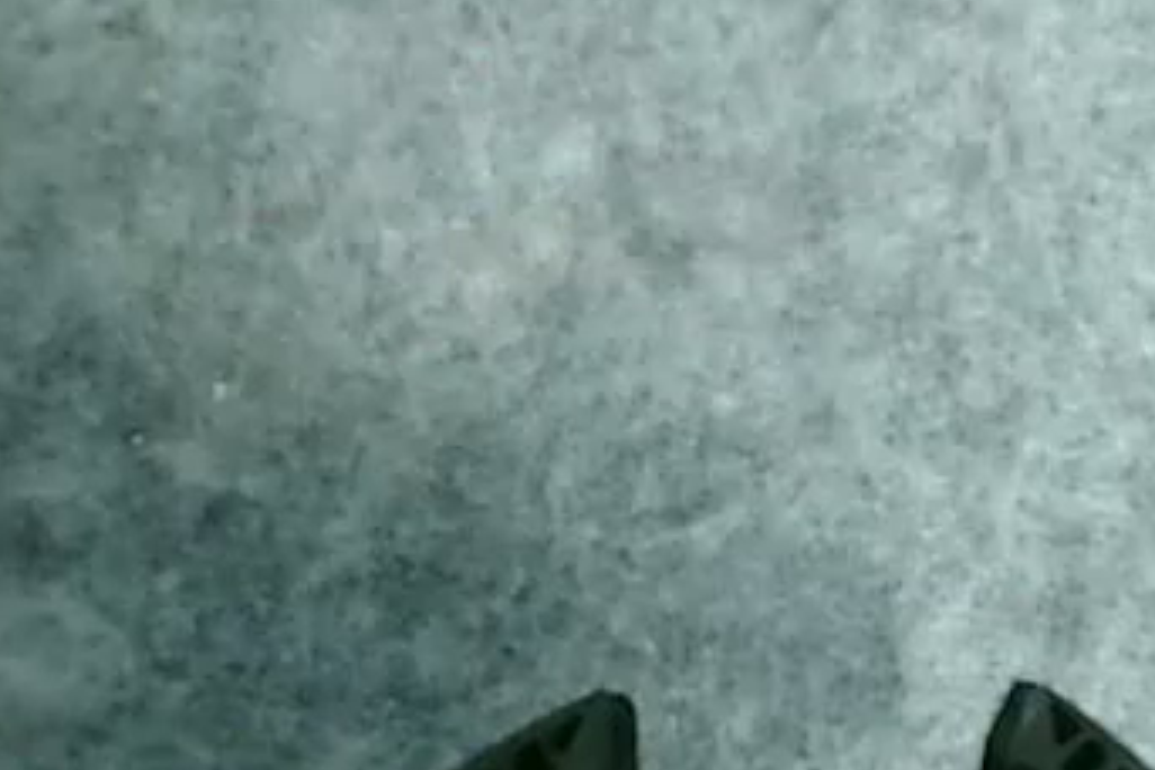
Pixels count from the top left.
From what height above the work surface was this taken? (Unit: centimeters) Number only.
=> 13.7
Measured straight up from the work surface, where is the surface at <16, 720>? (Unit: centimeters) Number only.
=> 0.0
